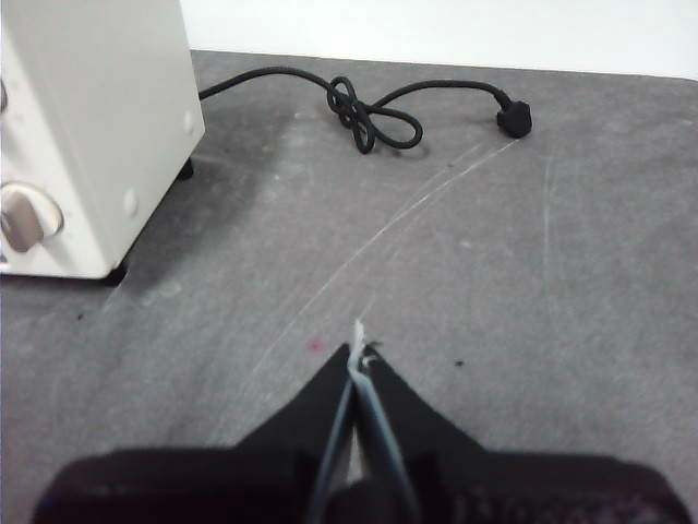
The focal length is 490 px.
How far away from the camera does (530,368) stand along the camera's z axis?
0.296m

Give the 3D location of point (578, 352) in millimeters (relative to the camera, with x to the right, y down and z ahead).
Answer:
(137, 57, 306)

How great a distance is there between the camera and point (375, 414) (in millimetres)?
93

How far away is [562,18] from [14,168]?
0.640 m

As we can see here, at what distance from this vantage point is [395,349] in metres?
0.304

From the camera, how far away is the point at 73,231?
282 millimetres

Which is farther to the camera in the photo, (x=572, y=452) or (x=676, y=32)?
(x=676, y=32)

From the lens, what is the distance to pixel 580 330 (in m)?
0.320

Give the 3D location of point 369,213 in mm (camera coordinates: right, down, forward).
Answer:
(10, -40, 414)

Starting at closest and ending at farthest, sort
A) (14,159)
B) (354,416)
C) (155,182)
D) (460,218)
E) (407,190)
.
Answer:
(354,416) → (14,159) → (155,182) → (460,218) → (407,190)

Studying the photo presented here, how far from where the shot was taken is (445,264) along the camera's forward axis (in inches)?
14.43

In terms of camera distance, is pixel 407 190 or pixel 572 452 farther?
pixel 407 190

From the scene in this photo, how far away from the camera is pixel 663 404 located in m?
0.279

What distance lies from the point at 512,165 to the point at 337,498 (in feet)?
1.428

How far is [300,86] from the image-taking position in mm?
620

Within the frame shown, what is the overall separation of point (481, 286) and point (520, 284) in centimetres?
2.9

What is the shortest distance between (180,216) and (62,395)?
0.172 metres

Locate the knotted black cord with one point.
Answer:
(365, 109)
